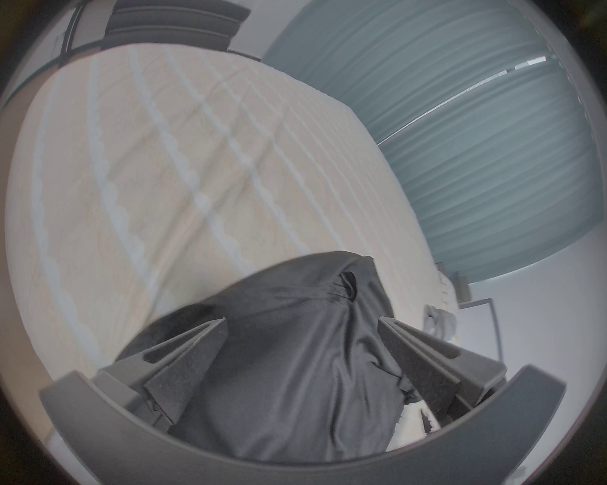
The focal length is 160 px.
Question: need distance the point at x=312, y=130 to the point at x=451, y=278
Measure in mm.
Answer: 1959

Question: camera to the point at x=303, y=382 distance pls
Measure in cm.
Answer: 13.9

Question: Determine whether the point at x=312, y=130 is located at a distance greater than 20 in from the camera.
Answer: Nope.

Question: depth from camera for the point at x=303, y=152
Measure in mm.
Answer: 283

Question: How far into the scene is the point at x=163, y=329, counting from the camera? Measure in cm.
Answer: 8.5

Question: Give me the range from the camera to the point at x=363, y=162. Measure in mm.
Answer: 527

